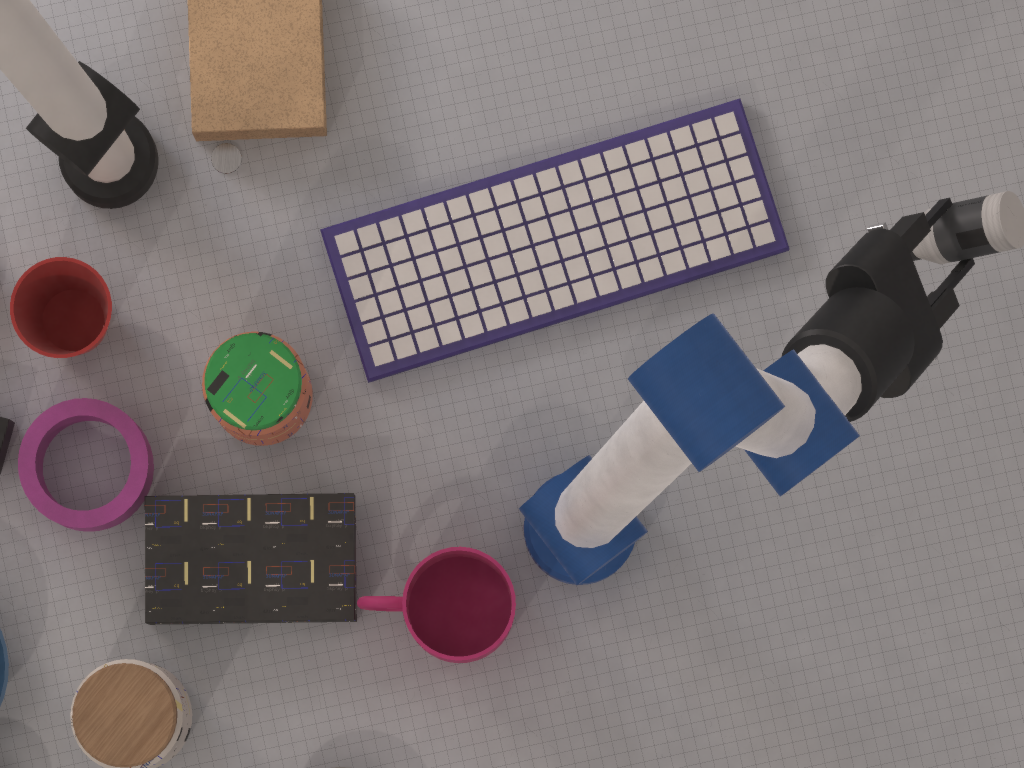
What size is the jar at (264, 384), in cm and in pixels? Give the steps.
Real size ≈ 8.0 cm
Endpoints: (211, 411), (303, 365)
Size in the image = sqrt((303 - 211)^2 + (411 - 365)^2) = 103 px
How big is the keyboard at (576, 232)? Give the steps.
Real size ≈ 35.7 cm
Endpoints: (344, 306), (764, 174)
Size in the image = sqrt((764 - 344)^2 + (306 - 174)^2) = 440 px
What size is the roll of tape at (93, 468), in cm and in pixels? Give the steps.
Real size ≈ 10.8 cm
Endpoints: (25, 434), (146, 494)
Size in the image = sqrt((146 - 25)^2 + (494 - 434)^2) = 135 px
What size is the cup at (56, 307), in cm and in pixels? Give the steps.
Real size ≈ 8.4 cm
Endpoints: (10, 307), (111, 307)
Size in the image = 111 - 10 = 101 px
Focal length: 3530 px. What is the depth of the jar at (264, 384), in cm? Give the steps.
Distance = focal length * real size / size in the image = 3530 * 8.0 / 103 = 274.2 cm
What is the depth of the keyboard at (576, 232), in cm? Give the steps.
Distance = focal length * real size / size in the image = 3530 * 35.7 / 440 = 286.4 cm
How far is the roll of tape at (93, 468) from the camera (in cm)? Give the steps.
Distance = focal length * real size / size in the image = 3530 * 10.8 / 135 = 282.4 cm
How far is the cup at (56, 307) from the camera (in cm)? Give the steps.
Distance = focal length * real size / size in the image = 3530 * 8.4 / 101 = 293.6 cm
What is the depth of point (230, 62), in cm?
284.4
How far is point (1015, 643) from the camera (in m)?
2.843
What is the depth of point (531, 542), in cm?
281.3
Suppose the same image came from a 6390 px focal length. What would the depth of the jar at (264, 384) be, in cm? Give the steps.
Distance = focal length * real size / size in the image = 6390 * 8.0 / 103 = 496.3 cm
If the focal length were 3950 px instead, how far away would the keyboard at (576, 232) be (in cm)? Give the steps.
Distance = focal length * real size / size in the image = 3950 * 35.7 / 440 = 320.5 cm
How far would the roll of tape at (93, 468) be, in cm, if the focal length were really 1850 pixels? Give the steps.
Distance = focal length * real size / size in the image = 1850 * 10.8 / 135 = 148.0 cm
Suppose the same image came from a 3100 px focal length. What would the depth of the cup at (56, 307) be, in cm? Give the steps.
Distance = focal length * real size / size in the image = 3100 * 8.4 / 101 = 257.8 cm
